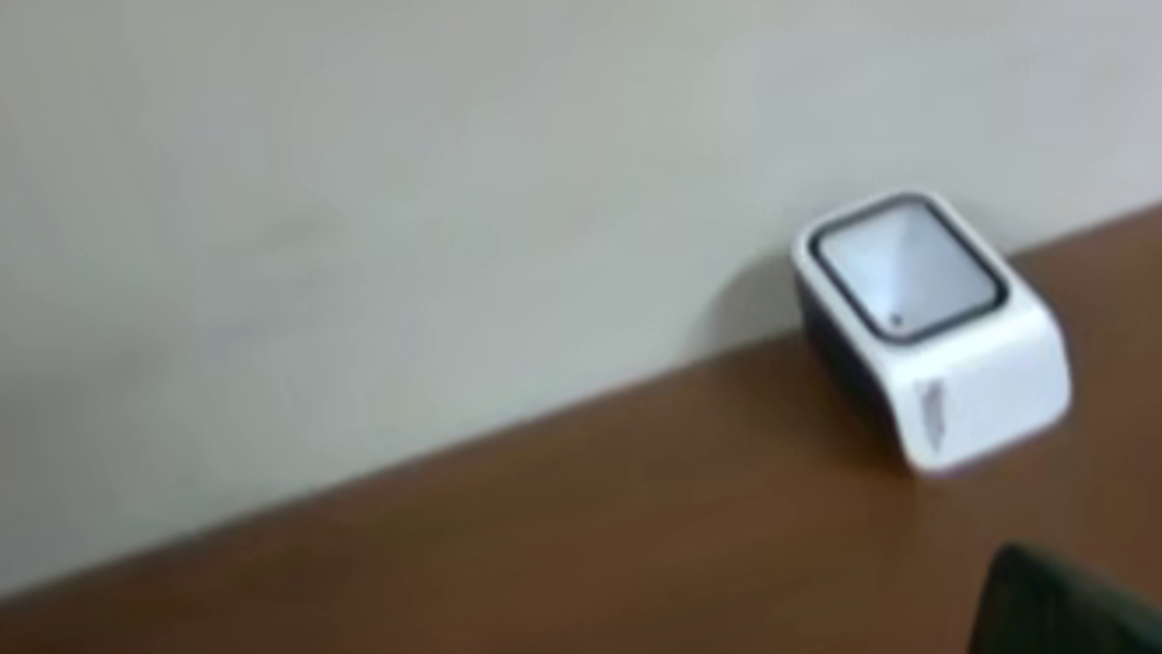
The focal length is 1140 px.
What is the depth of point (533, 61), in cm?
60.0
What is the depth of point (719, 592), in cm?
53.3
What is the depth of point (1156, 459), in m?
0.516
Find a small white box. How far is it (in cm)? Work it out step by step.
Pixel: (929, 323)
Edge pixels: (833, 215), (1022, 435)
Span in pixels = √((1022 − 833)² + (435 − 215)²) = 290 px
True span ≈ 14.1 cm
Depth = focal length × true span ÷ span in pixels = 1140 × 14.1 ÷ 290 = 55.4 cm
